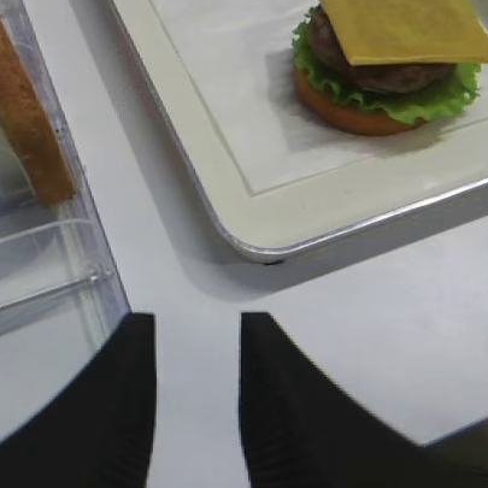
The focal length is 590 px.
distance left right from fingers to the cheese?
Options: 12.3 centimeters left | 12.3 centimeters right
12.3 centimeters right
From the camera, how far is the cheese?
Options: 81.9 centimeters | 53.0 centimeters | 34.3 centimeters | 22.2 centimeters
34.3 centimeters
